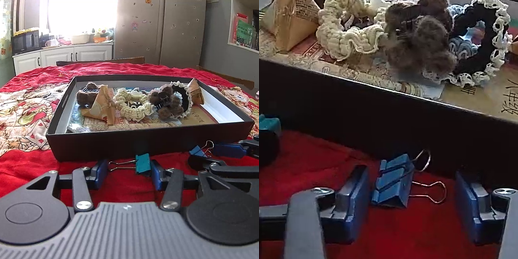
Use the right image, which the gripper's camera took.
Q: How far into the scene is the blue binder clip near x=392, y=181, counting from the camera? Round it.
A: Approximately 15cm
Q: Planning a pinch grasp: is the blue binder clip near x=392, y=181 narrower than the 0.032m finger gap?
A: Yes
